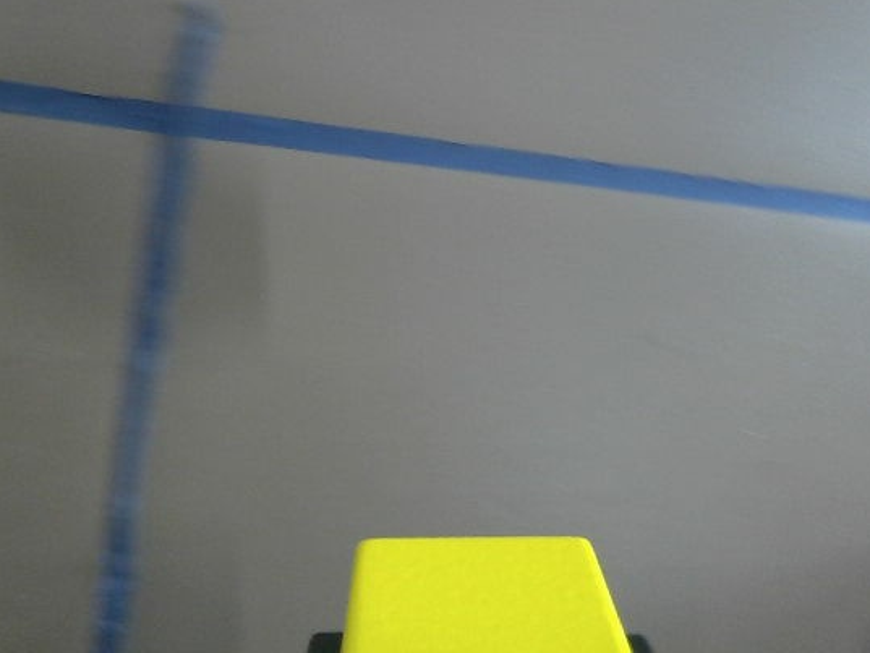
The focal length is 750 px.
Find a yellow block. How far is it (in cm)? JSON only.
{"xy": [446, 595], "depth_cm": 13.7}
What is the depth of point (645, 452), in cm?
30.2
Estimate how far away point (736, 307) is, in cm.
30.0
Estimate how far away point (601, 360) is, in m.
0.29
